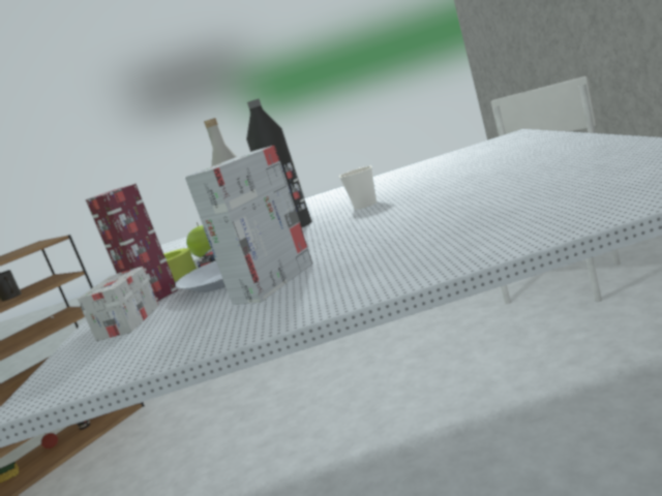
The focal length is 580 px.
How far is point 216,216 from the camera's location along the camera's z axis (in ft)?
2.880

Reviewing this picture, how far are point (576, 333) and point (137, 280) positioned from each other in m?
1.710

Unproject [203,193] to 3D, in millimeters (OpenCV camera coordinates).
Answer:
(-193, -82, 874)

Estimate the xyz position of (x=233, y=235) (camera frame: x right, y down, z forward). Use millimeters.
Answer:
(-148, -20, 875)

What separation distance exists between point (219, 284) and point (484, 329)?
163.2 centimetres

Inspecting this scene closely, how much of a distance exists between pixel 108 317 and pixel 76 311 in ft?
6.062

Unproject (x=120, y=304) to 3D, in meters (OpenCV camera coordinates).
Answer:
(-0.345, 0.092, 0.948)

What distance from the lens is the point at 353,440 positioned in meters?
1.929

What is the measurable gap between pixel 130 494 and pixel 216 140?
54.20 inches

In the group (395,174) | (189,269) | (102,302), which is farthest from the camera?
(395,174)

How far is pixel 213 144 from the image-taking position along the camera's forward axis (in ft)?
4.457

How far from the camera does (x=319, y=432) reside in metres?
2.041

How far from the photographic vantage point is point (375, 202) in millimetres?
1377

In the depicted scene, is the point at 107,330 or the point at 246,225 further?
the point at 107,330

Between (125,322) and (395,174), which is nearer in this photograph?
(125,322)

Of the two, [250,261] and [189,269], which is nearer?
[250,261]

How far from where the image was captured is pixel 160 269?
111.6 centimetres

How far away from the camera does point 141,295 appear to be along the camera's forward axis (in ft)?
3.345

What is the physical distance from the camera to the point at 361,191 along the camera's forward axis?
1.349 m

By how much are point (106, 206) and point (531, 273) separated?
0.742m

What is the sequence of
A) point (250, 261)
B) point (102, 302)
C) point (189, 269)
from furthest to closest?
point (189, 269) → point (102, 302) → point (250, 261)

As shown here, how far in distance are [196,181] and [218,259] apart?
12.8 centimetres

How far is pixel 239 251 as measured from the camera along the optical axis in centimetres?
88.1
